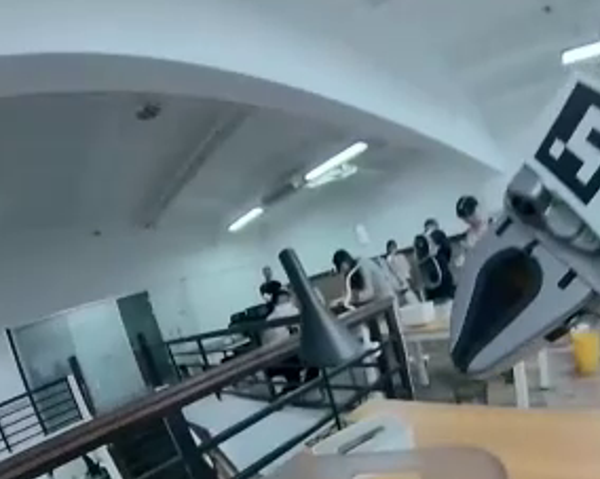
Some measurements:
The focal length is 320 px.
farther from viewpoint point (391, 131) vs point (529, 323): Point (391, 131).
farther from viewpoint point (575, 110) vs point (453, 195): Point (453, 195).
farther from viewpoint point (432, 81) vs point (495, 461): Point (432, 81).
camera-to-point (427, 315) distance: 191 cm.
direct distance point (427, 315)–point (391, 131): 141 cm.
